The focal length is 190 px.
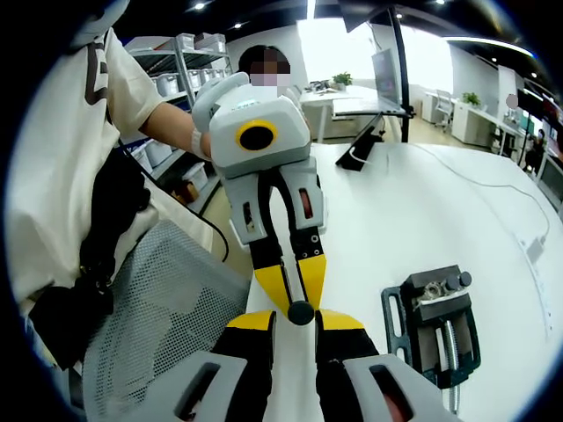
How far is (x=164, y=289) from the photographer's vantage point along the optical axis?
17.1cm

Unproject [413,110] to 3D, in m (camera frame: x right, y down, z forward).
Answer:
(0.542, -0.506, 0.587)

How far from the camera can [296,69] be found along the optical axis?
9.726ft

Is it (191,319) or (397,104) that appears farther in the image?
(397,104)

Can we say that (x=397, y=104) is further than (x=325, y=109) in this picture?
No

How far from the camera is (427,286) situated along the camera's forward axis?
162 millimetres

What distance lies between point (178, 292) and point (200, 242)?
8.7 centimetres

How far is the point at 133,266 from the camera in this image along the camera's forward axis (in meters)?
0.144

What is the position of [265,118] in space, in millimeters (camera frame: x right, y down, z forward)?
(-16, -62, 97)

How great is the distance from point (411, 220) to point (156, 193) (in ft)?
1.350

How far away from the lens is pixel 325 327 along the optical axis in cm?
8.4

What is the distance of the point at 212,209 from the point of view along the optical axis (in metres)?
1.761

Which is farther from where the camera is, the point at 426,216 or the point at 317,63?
the point at 317,63

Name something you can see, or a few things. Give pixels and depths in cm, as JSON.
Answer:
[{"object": "monitor", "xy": [383, 79], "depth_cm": 56.2}]

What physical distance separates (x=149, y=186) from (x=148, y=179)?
0.025 metres

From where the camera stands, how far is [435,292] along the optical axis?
0.151 m

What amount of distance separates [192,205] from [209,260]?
1652mm

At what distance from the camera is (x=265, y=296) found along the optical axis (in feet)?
0.808
